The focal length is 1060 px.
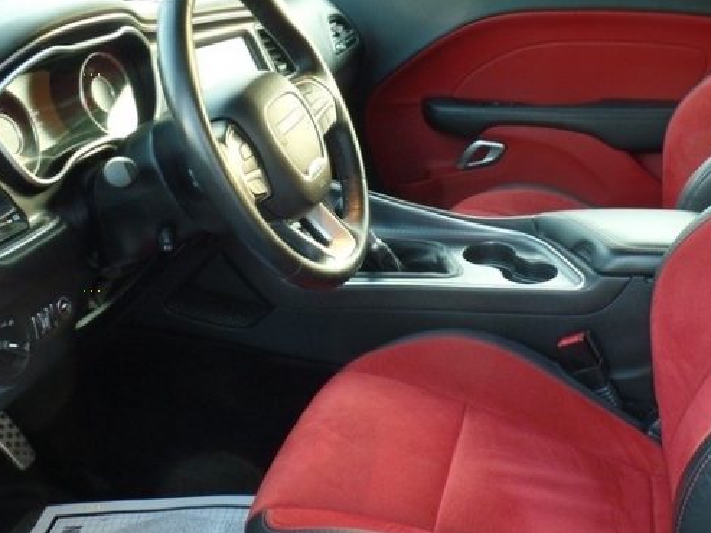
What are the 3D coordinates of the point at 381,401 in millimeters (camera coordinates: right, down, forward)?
(37, 189, 1494)

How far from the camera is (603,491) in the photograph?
4.51ft

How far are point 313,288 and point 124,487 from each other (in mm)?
676

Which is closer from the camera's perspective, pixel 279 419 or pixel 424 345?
pixel 424 345

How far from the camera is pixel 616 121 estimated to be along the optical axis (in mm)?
2898

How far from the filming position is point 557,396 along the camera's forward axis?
1.56 metres

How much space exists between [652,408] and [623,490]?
36 cm

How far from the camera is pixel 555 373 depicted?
1.62m

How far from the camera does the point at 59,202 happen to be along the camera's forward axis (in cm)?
147

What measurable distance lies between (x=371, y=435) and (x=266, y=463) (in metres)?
0.59

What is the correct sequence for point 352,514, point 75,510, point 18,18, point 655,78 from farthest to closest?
point 655,78 → point 75,510 → point 18,18 → point 352,514

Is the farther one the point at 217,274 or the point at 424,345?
the point at 217,274

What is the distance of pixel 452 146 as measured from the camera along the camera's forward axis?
3.01 m

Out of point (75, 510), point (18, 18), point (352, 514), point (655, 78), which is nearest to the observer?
point (352, 514)

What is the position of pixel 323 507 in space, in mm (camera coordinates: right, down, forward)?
(-37, 285, 1258)

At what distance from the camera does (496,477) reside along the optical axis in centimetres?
136

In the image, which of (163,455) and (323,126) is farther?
(163,455)

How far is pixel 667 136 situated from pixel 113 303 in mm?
1420

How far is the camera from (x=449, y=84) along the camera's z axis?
3.00m

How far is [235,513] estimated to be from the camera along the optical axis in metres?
1.79

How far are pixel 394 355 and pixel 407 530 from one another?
0.43 metres

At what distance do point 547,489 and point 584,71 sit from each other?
71.7 inches

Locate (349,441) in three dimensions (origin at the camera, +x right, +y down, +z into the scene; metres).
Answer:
(-0.01, 0.23, 1.39)
